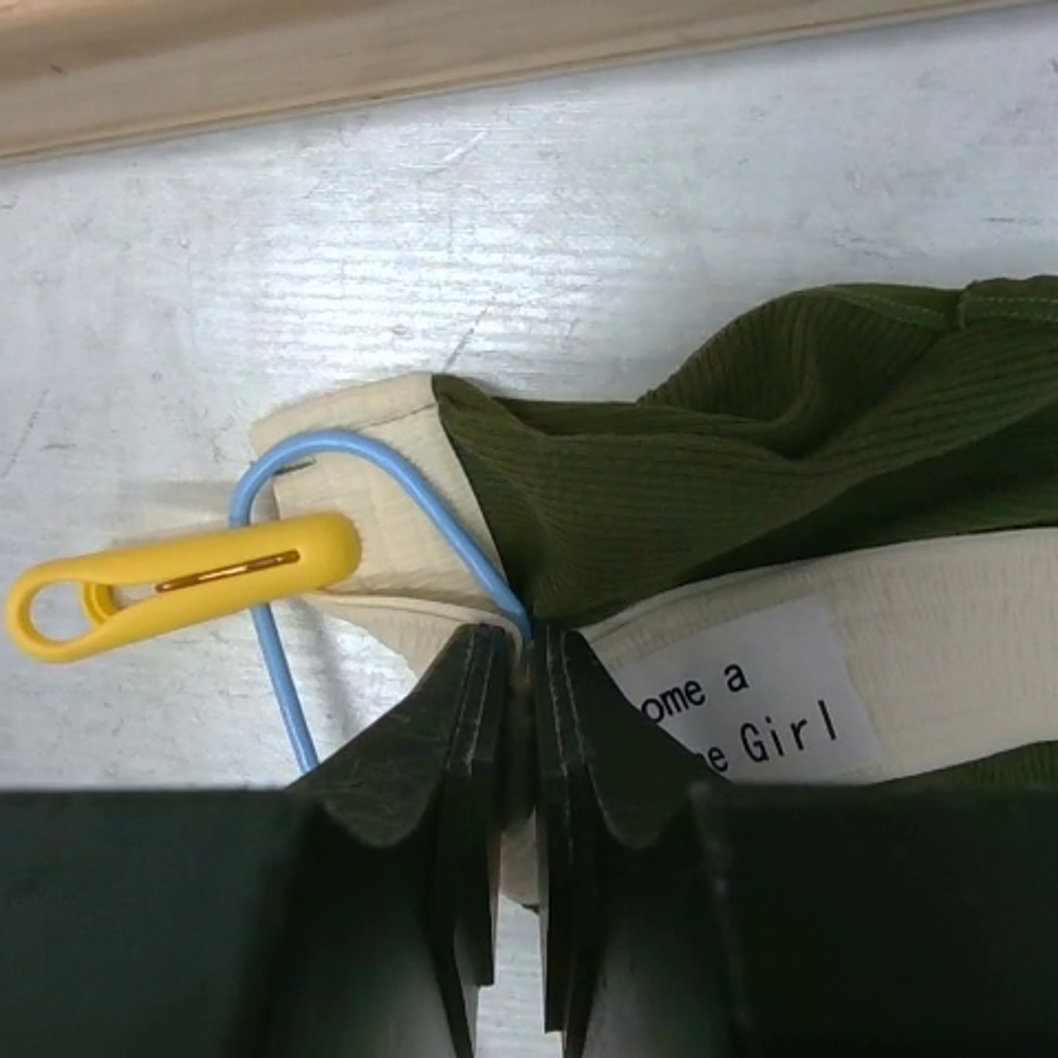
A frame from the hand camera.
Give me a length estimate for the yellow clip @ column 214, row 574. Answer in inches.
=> around 2.7 inches
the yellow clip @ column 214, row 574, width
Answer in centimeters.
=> Approximately 1.5 centimeters.
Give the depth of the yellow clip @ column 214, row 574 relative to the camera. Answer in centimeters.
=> Roughly 15.0 centimeters.
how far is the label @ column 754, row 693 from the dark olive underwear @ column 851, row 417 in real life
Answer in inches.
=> Just about 1.9 inches.
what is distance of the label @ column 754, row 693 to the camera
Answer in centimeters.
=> The depth is 14.8 centimeters.
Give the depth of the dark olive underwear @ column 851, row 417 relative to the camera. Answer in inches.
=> I'd estimate 5.4 inches.
